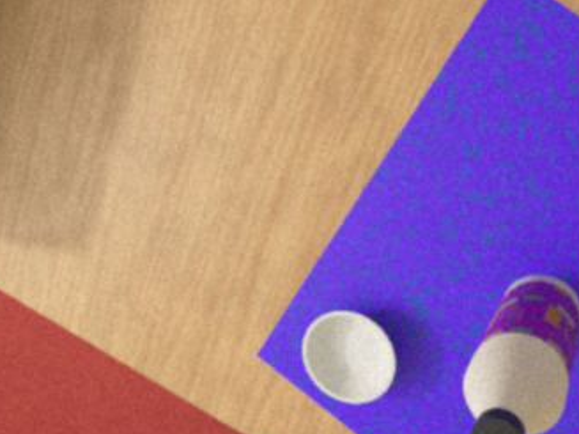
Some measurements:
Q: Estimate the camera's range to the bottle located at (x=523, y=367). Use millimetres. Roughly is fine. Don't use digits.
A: four hundred forty-four millimetres
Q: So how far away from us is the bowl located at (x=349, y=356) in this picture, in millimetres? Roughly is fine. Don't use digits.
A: six hundred seventy-five millimetres
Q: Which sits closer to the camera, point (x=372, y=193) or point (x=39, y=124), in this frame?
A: point (x=372, y=193)
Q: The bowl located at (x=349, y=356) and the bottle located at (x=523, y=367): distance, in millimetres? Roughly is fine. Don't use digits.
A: two hundred fifty millimetres
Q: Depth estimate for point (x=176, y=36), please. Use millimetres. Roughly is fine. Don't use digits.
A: six hundred seventy-nine millimetres
